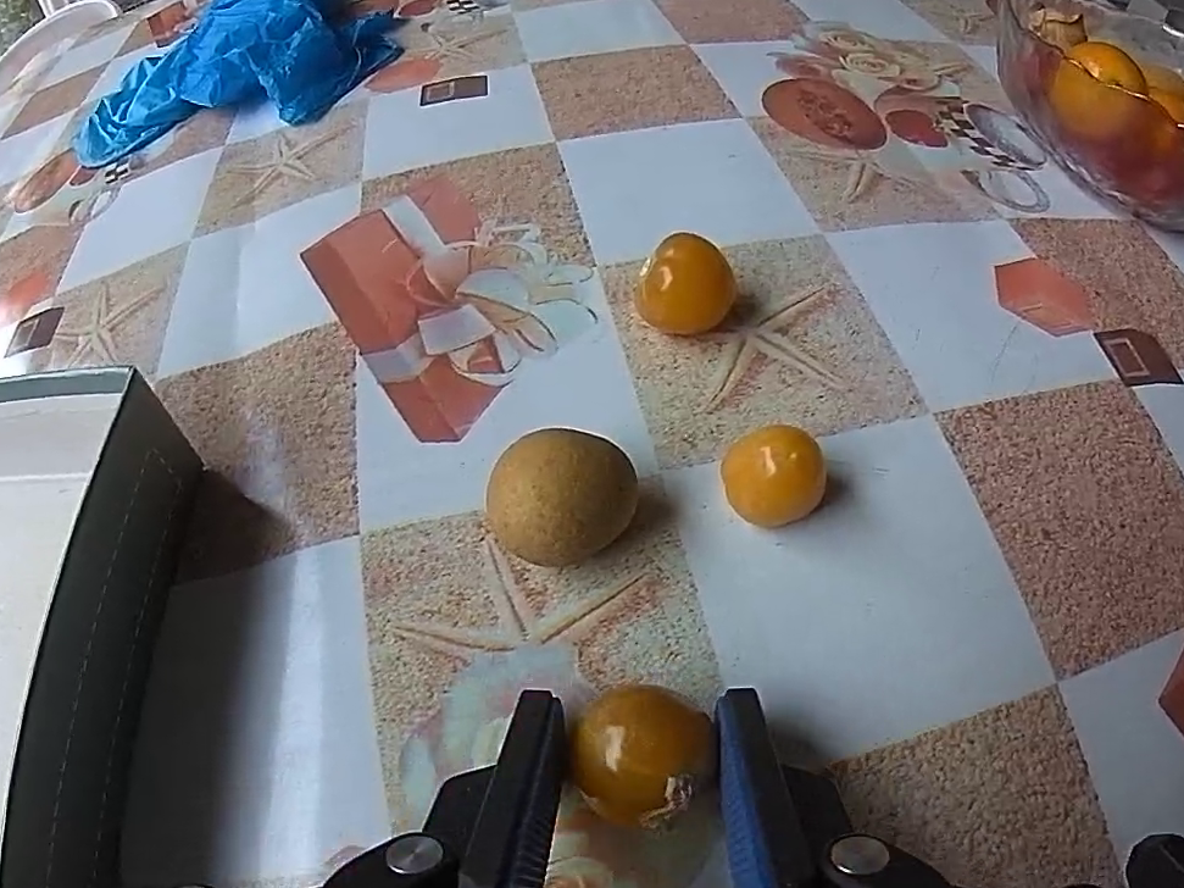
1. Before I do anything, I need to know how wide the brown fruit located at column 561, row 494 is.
Roughly 2.7 centimetres.
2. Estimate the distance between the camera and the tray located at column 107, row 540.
About 11.9 centimetres from the camera.
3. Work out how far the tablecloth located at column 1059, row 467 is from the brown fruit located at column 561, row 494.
Best guess: 11.3 centimetres.
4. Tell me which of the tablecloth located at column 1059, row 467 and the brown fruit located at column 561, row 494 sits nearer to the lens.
Should be the brown fruit.
